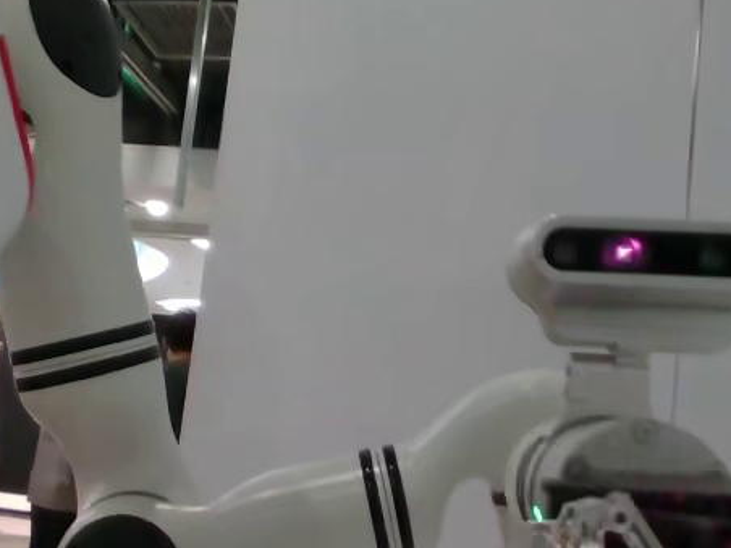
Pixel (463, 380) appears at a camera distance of 784 mm.
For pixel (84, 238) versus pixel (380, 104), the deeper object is pixel (380, 104).
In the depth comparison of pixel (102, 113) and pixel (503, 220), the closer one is pixel (102, 113).
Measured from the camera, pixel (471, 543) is 768 mm away.
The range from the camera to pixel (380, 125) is 833 mm.
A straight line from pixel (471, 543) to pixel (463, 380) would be 127 mm long.
